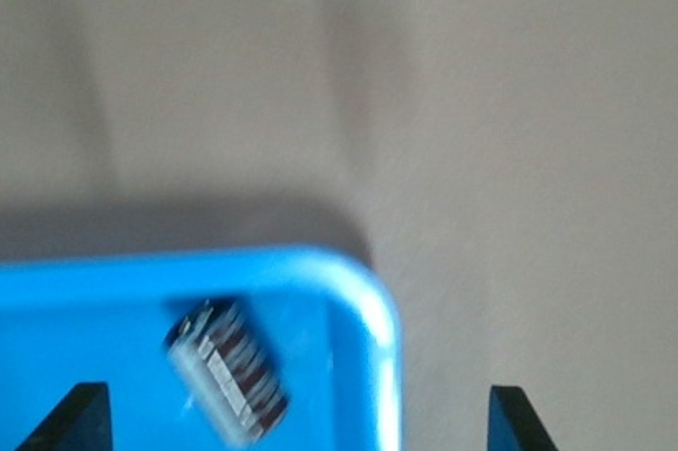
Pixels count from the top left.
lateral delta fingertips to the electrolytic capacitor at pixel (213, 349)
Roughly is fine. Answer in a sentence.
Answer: The horizontal offset in the image from the tool tip to the electrolytic capacitor at pixel (213, 349) is 4 cm left.
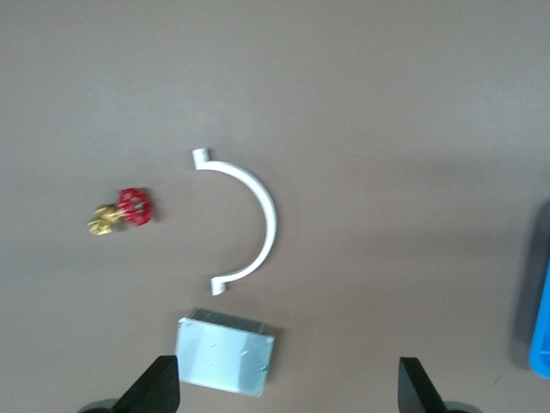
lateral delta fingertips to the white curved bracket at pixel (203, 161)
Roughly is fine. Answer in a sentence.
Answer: The horizontal offset in the image from the tool tip to the white curved bracket at pixel (203, 161) is 13 cm left.
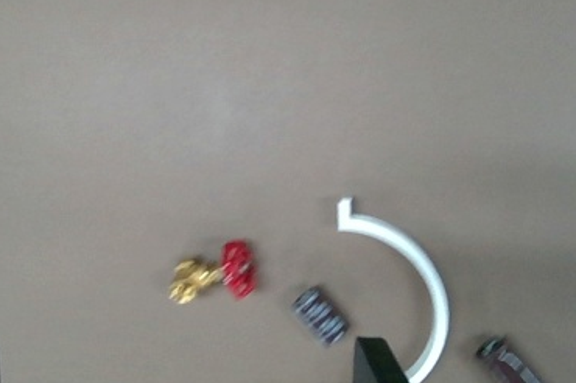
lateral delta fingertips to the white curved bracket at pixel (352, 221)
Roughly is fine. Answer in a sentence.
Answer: The horizontal offset in the image from the tool tip to the white curved bracket at pixel (352, 221) is 13 cm right.
